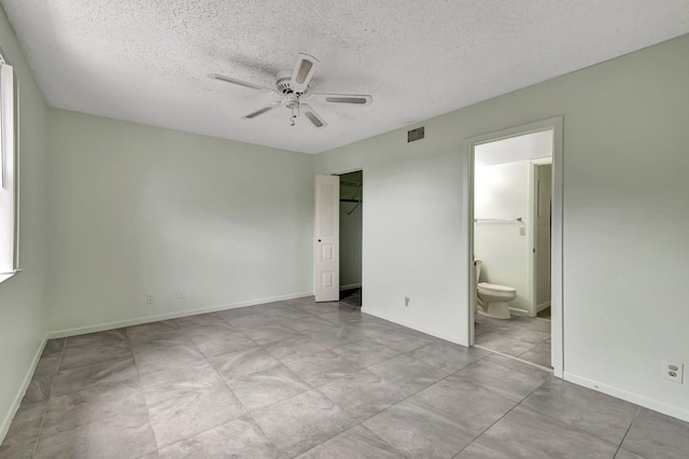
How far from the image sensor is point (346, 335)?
357 centimetres

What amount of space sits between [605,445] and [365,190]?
139 inches

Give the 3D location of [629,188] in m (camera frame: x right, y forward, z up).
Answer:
(2.11, 2.25, 0.31)

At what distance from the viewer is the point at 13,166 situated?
199 cm

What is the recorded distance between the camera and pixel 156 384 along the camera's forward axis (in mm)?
2467

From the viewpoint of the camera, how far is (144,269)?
3.95 m

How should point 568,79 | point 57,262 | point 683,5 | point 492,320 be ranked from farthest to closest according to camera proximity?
point 492,320
point 57,262
point 568,79
point 683,5

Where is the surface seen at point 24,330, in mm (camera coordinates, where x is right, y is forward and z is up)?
(-2504, 2371, -787)

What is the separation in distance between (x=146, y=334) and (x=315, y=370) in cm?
223

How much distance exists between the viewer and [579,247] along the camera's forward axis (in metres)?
2.48

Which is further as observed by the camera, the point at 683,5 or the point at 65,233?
the point at 65,233

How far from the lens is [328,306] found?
4.88m

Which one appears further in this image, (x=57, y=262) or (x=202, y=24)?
(x=57, y=262)

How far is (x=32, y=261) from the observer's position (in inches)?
107

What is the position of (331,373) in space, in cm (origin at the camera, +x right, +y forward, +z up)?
(-12, 265, -126)

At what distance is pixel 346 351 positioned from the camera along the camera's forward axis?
10.2 ft

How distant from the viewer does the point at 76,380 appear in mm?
2506

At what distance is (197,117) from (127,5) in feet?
6.29

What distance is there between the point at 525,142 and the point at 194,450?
437cm

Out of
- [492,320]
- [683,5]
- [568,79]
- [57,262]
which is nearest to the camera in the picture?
[683,5]

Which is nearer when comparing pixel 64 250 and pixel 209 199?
pixel 64 250

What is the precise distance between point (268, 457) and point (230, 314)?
2.96 m

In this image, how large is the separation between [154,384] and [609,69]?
436cm
